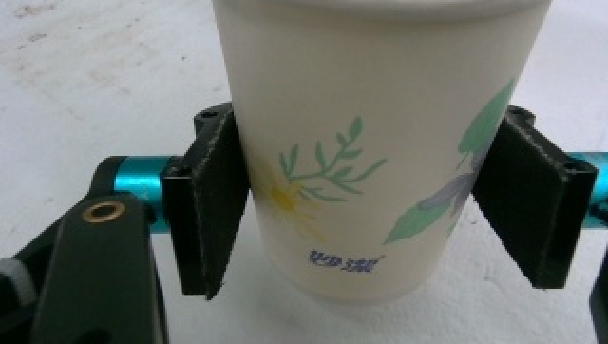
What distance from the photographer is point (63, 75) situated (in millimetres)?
202

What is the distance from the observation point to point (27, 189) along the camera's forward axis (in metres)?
0.160

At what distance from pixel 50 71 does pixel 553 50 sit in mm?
255

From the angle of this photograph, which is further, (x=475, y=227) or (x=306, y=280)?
(x=475, y=227)

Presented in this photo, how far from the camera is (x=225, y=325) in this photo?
127 millimetres

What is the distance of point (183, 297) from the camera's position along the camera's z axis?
13.2 cm

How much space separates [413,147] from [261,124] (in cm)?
2.6

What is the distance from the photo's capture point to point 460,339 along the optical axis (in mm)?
121

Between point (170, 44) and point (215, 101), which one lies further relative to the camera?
point (170, 44)

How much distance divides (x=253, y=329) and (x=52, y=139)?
11.9 cm

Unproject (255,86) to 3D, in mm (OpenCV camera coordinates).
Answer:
(-8, -14, 67)

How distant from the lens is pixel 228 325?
127 mm

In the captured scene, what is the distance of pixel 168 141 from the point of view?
17.4cm

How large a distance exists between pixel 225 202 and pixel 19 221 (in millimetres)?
106

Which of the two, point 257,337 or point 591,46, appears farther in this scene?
point 591,46

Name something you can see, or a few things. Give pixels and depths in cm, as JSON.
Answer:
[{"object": "upright paper cup", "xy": [371, 105], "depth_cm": 5.9}]

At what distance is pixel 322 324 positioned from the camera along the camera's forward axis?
12.6 centimetres

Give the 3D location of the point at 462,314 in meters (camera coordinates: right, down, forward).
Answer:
(0.049, 0.044, 0.125)
